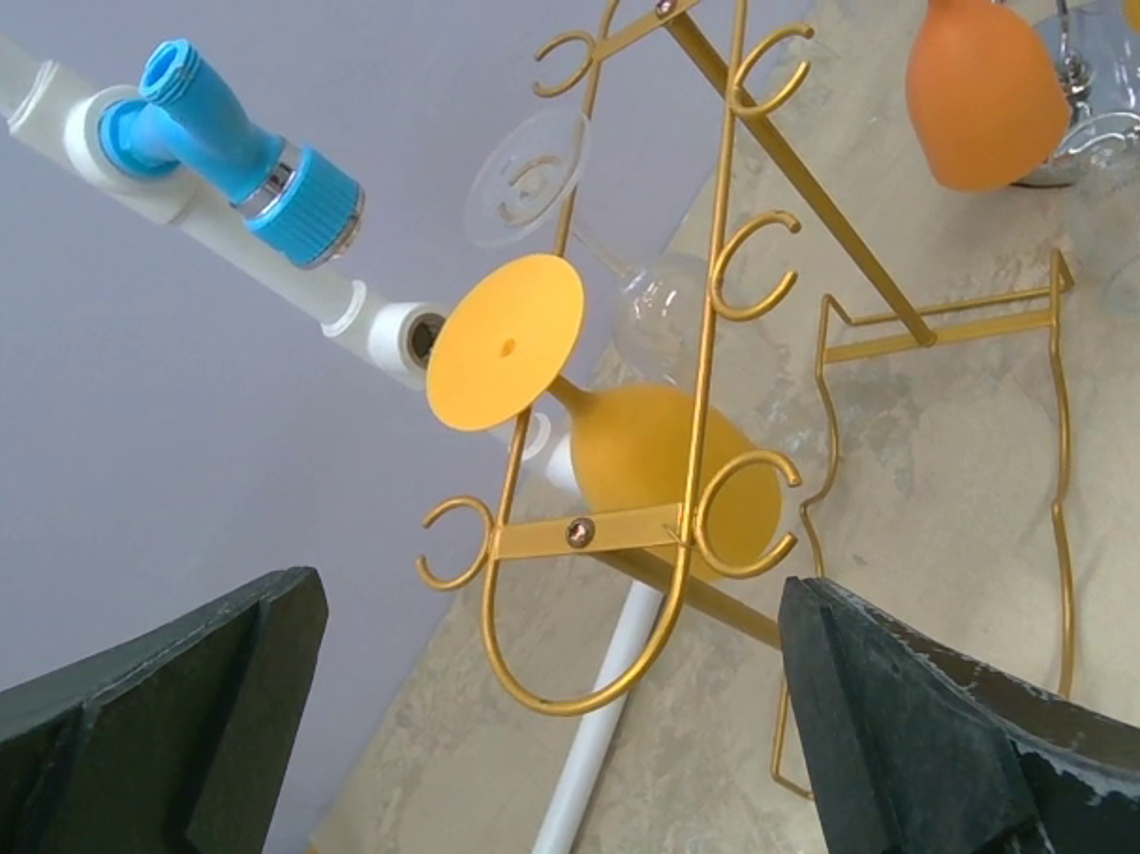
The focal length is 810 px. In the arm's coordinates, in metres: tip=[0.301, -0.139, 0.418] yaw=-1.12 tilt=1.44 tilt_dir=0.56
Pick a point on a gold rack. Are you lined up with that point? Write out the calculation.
Gold rack: pixel (647, 535)
Going straight down, the gripper lands at: (1051, 827)
Offset right in the image ≈ -0.025 m
Offset up in the image ≈ 0.045 m
Image right, in the arm's axes = (cos(yaw), sin(yaw)) = (cos(-1.12), sin(-1.12)) = (0.436, -0.900)
Image up, in the arm's axes = (-sin(yaw), cos(yaw)) = (0.900, 0.436)
Move = offset right · image right + offset up · image up = -0.025 · (0.436, -0.900) + 0.045 · (0.900, 0.436) = (0.030, 0.042) m
Goal = tip + move = (0.301, -0.139) + (0.030, 0.042) = (0.331, -0.097) m
Length of the move = √(0.030² + 0.042²) = 0.052 m
Lined up (within 0.02 m)? 0.052 ≥ 0.02, so no
